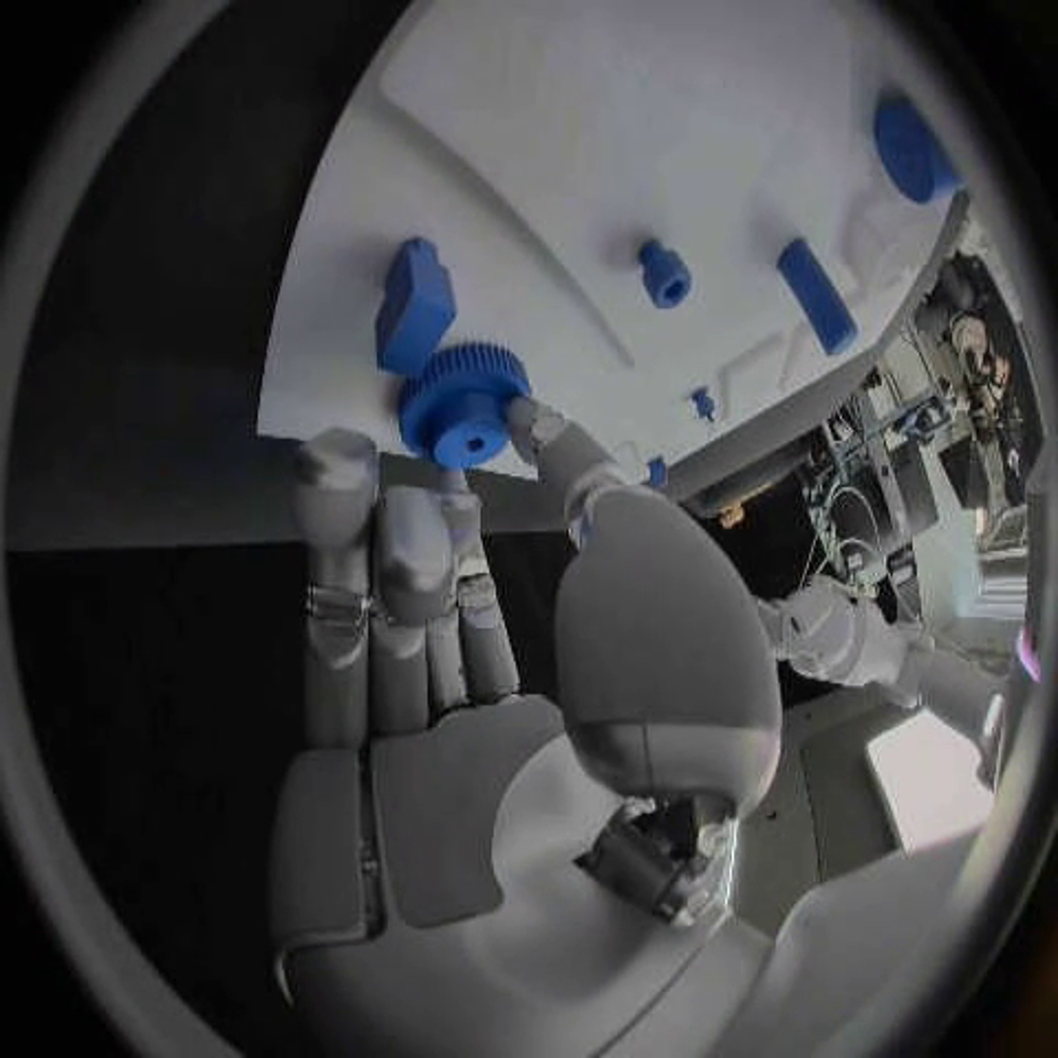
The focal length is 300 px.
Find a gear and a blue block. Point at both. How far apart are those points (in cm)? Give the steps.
Gear: pixel (463, 402), depth ~ 11.6 cm
Blue block: pixel (411, 300), depth ~ 5.5 cm
Offset across the image ~ 0.2 cm
Depth offset = 11.6 - 5.5 = 6.1 cm
Total distance = sqrt(offset across the image**2 + depth offset**2) = sqrt(0.2**2 + 6.1**2) = 6.1 cm
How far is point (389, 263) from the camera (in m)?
0.067
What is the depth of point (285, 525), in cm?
17.9
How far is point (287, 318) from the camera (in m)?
0.066
